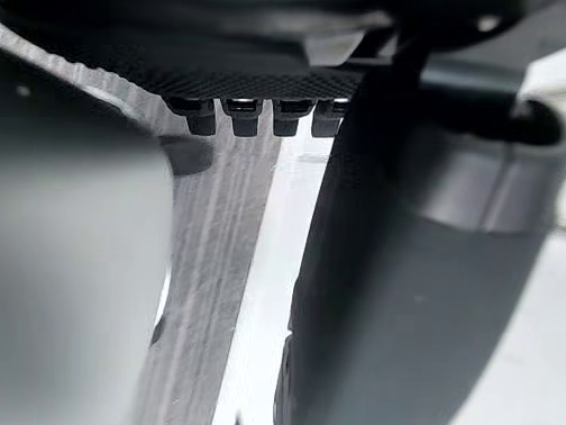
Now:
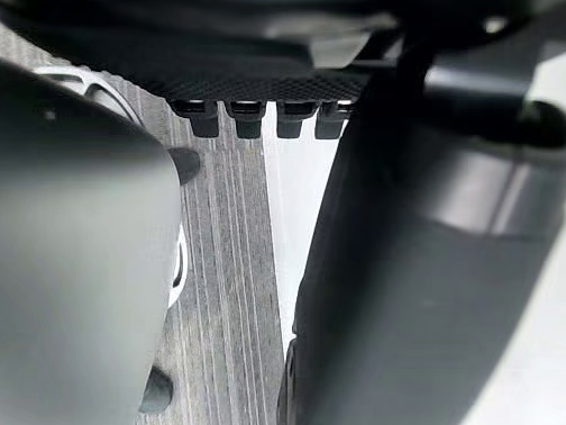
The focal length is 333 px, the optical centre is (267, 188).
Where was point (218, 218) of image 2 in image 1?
[211, 219]
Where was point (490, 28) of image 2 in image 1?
moved
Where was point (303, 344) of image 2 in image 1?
on the gripper
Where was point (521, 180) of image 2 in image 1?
moved
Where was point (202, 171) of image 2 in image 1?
[211, 170]
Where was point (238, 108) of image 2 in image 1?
on the gripper
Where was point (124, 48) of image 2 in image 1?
on the gripper
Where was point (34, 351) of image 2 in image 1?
out of view
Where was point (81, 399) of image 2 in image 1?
out of view
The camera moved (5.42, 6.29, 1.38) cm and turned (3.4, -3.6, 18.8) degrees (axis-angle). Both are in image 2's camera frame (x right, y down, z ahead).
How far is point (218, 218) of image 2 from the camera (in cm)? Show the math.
Match in image 1: (211, 219)
Lens distortion: small
With the camera's turn undone = (211, 219) rotated by (-3.4, 3.6, -18.8) degrees = (248, 251)
Disparity in y = 251 - 218 = 33 px
Pixels from centre = 251 - 188 = 63 px
Depth = (focal length * move down - pixels from centre * move ahead) / disparity = (333 * 6.29 - 63 * 1.38) / 33 = (2094.57 - 86.94) / 33 = 2007.63 / 33 = 60.8 cm
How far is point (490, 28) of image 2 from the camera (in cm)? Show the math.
Match in image 1: it moved, so can't triangulate
Estimated depth ~ 4.7 cm
